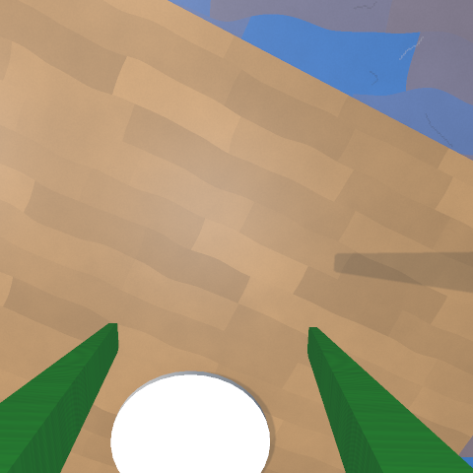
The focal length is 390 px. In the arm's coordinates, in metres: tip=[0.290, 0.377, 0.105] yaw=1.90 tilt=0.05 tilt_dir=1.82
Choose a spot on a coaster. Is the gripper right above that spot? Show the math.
Coaster: at (190, 427)
Going straight down, the gripper lands at: (210, 252)
Error right in the image: about -0.013 m
Error up in the image: about -0.111 m
Image right, in the arm's axes = (cos(yaw), sin(yaw)) = (cos(1.90), sin(1.90)) = (-0.323, 0.946)
Image up, in the arm's axes = (-sin(yaw), cos(yaw)) = (-0.946, -0.323)
Move = error right * image right + error up * image up = -0.013 * (-0.323, 0.946) + (-0.111) * (-0.946, -0.323) = (0.109, 0.024) m
Target = tip + move = (0.290, 0.377) + (0.109, 0.024) = (0.399, 0.401) m
Length of the move = sqrt(0.109^2 + 0.024^2) = 0.112 m
Lined up (within 0.02 m)? 0.112 >= 0.02, so no
